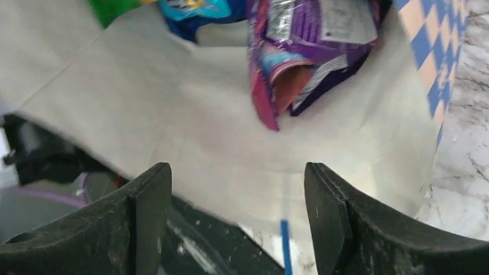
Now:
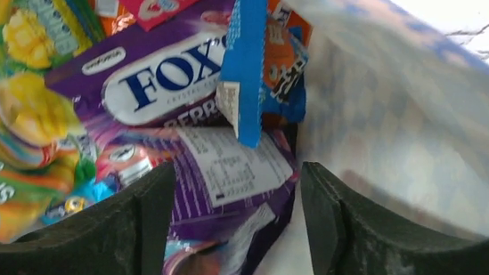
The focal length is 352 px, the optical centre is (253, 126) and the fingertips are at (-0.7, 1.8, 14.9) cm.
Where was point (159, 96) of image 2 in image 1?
out of view
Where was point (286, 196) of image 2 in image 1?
[360, 54]
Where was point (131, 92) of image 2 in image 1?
out of view
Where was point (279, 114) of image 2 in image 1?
out of view
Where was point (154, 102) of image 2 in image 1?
out of view
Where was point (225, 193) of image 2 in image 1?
[332, 33]
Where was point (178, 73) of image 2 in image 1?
out of view
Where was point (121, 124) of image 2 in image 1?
out of view
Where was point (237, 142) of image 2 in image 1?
[348, 1]
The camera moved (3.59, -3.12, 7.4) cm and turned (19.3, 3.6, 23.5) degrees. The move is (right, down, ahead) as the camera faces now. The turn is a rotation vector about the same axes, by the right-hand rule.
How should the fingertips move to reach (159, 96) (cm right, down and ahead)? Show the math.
Same point in image 1: out of view, so can't triangulate
Depth ≈ 19.6 cm
Right of the camera = (x - centre x) · depth / focal length = (159 - 253) · 19.6 / 352 = -5.2 cm
Down from the camera = (y - centre y) · depth / focal length = (96 - 126) · 19.6 / 352 = -1.7 cm
From the fingertips = (right, down, depth) - fingertips = (-5.2, -1.7, 19.6) - (-0.7, 1.8, 14.9) = (-4.5, -3.5, 4.7) cm
Is that point where the fingertips would close? no
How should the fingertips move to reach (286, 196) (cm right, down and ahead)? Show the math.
Same point in image 1: (360, 54)
Lens distortion: small
Corrected for the turn = (360, 54) rotated by (-19.3, -3.6, -23.5) degrees = (322, 140)
Shift in y = 140 - 196 = -56 px
Pixels from centre = 140 - 126 = 14 px
Depth = (focal length · move down - pixels from centre · move ahead) / shift = (352 · (-3.12) - 14 · 7.4) / (-56) = (-1098.24 - 103.6) / (-56) = -1201.84 / (-56) = 21.5 cm
Right of the camera = (x - centre x) · depth / focal length = (286 - 253) · 21.5 / 352 = 2.0 cm
Down from the camera = (y - centre y) · depth / focal length = (196 - 126) · 21.5 / 352 = 4.3 cm
From the fingertips = (right, down, depth) - fingertips = (2.0, 4.3, 21.5) - (-0.7, 1.8, 14.9) = (2.7, 2.5, 6.6) cm
Is that point where the fingertips would close? no
